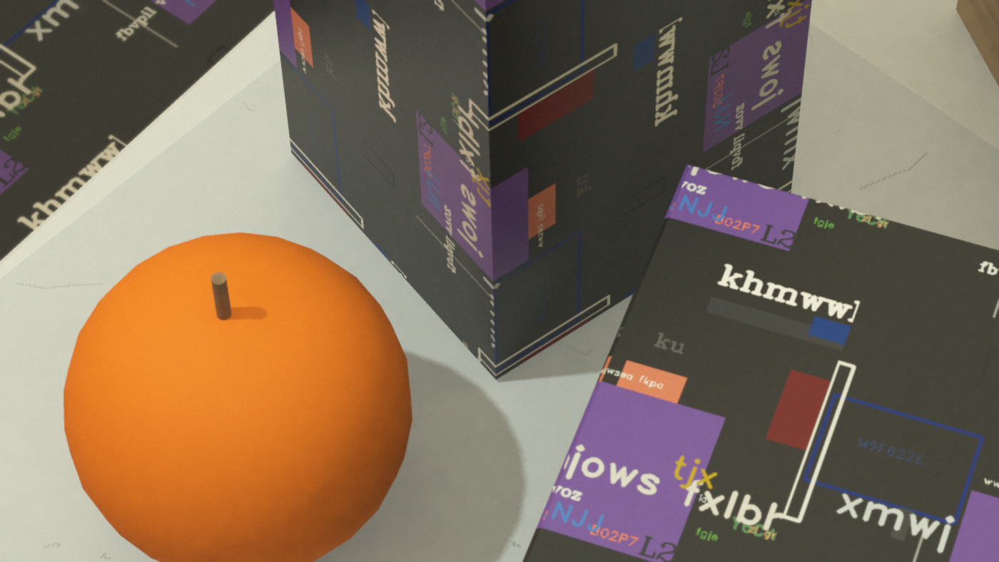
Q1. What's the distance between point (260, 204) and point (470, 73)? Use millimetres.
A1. 102 mm.

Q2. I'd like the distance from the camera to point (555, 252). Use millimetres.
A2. 523 mm.

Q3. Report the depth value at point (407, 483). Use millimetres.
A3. 530 mm.

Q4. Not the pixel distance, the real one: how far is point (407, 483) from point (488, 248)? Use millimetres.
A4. 49 mm.

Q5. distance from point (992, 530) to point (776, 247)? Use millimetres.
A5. 61 mm.

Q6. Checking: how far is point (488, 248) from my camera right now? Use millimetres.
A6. 510 mm.

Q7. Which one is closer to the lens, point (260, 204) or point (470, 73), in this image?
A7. Point (470, 73).

